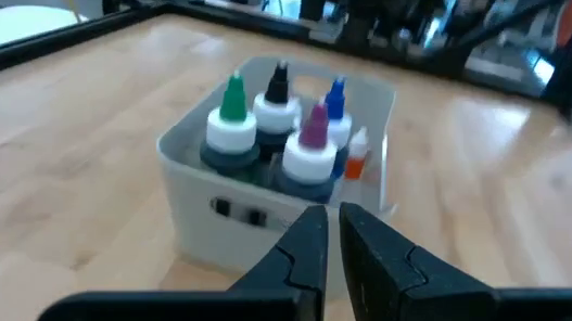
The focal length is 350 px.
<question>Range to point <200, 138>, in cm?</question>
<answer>That's 23.8cm.</answer>
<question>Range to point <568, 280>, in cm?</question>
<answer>That's 26.8cm.</answer>
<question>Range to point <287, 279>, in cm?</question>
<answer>That's 6.2cm.</answer>
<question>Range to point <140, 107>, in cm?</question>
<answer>That's 38.6cm.</answer>
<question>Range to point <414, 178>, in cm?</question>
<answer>That's 35.2cm.</answer>
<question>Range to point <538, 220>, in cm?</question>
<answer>That's 32.4cm.</answer>
